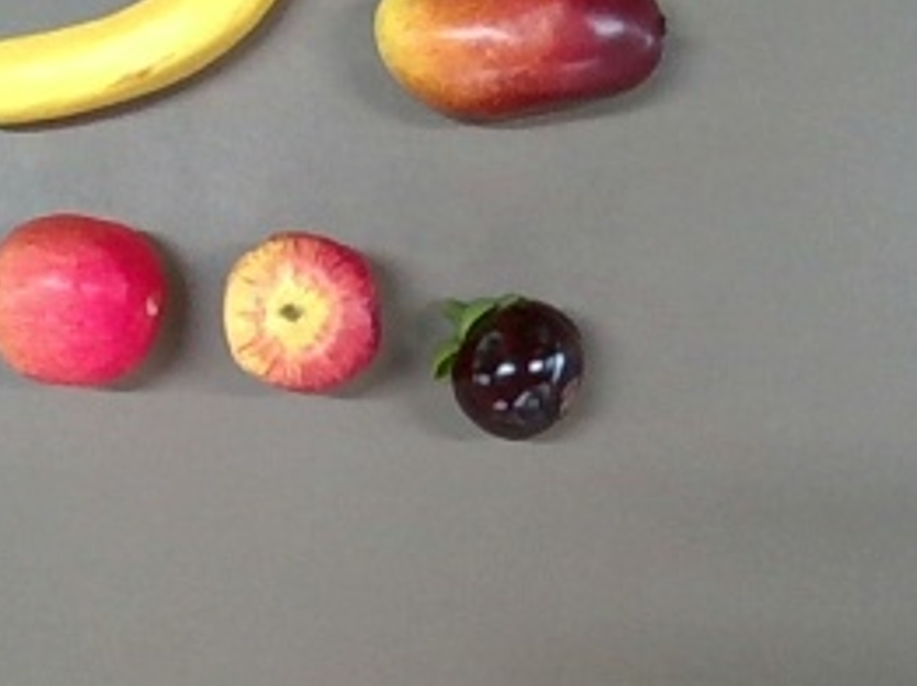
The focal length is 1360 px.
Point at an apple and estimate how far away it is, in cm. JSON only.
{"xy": [302, 313], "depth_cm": 57.0}
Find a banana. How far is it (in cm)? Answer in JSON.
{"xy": [134, 8], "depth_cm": 59.2}
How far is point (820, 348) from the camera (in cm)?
62.2
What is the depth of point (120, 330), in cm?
58.2
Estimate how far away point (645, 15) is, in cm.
56.7
